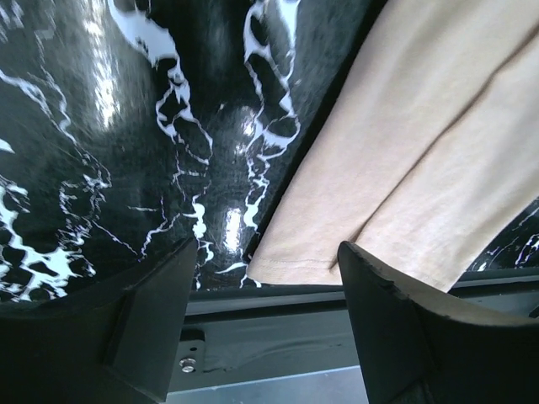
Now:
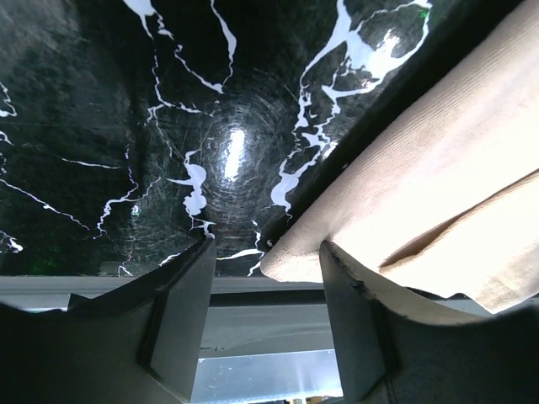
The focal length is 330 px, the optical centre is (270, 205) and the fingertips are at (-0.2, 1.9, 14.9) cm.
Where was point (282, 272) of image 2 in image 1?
[260, 273]
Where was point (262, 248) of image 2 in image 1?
[245, 261]
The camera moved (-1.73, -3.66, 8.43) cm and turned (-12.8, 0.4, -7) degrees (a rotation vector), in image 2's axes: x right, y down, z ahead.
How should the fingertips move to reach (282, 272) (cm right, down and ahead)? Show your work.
In image 1: (260, 273)
Lens distortion: small
With the camera's turn undone = (260, 273) rotated by (12.8, -0.4, 7) degrees = (254, 197)
Disparity in y = 197 - 272 = -75 px
Pixels from centre = 197 - 205 = -8 px
Depth = (focal length * move down - pixels from centre * move ahead) / disparity = (330 * (-3.66) - (-8) * 8.43) / (-75) = (-1207.8 - (-67.44)) / (-75) = -1140.36 / (-75) = 15.2 cm
Right of the camera = (x - centre x) * depth / focal length = (282 - 270) * 15.2 / 330 = 0.6 cm
Down from the camera = (y - centre y) * depth / focal length = (272 - 205) * 15.2 / 330 = 3.1 cm
From the fingertips = (right, down, depth) - fingertips = (0.6, 3.1, 15.2) - (-0.2, 1.9, 14.9) = (0.8, 1.2, 0.3) cm
Would closing now pinch that exact spot? yes
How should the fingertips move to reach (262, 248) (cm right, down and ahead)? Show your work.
In image 1: (245, 261)
Lens distortion: small
With the camera's turn undone = (245, 261) rotated by (12.8, -0.4, 7) degrees = (241, 183)
Disparity in y = 183 - 248 = -65 px
Pixels from centre = 183 - 205 = -22 px
Depth = (focal length * move down - pixels from centre * move ahead) / disparity = (330 * (-3.66) - (-22) * 8.43) / (-65) = (-1207.8 - (-185.46)) / (-65) = -1022.34 / (-65) = 15.7 cm
Right of the camera = (x - centre x) * depth / focal length = (262 - 270) * 15.7 / 330 = -0.4 cm
Down from the camera = (y - centre y) * depth / focal length = (248 - 205) * 15.7 / 330 = 2.0 cm
From the fingertips = (right, down, depth) - fingertips = (-0.4, 2.0, 15.7) - (-0.2, 1.9, 14.9) = (-0.2, 0.1, 0.8) cm
Would closing now pinch that exact spot? yes
